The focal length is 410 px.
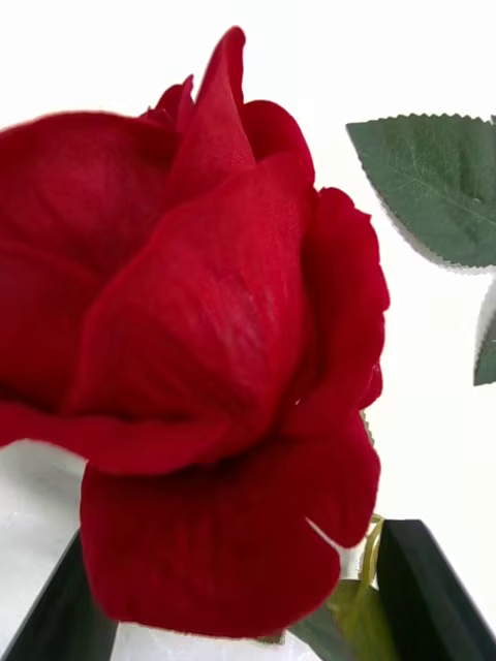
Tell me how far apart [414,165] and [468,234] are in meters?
0.030

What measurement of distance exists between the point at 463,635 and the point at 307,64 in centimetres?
14.7

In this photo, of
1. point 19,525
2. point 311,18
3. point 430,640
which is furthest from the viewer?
point 311,18

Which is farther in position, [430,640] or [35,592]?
[35,592]

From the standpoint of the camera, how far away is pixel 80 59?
0.338 feet

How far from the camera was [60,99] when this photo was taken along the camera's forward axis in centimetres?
10.2

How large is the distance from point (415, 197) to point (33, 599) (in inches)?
6.23

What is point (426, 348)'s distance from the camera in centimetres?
13.7

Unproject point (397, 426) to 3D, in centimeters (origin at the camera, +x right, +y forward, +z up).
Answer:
(5.1, 13.4, -3.1)

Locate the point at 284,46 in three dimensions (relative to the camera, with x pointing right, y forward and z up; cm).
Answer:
(1.3, 12.0, 8.5)

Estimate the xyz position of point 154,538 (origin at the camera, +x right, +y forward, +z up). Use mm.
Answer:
(-14, 63, -33)

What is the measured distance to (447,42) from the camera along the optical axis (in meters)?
0.139

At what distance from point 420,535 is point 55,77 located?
144mm

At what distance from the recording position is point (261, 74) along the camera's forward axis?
0.388ft

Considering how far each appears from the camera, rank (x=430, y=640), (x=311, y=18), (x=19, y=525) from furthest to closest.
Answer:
(x=311, y=18)
(x=19, y=525)
(x=430, y=640)

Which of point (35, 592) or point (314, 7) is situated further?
point (314, 7)

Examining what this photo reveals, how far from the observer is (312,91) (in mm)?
123

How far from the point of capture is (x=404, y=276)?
13.4 cm

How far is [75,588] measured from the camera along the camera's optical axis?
0.080 m

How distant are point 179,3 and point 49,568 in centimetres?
15.4

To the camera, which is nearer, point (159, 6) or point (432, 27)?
point (159, 6)

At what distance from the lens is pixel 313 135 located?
0.405 ft
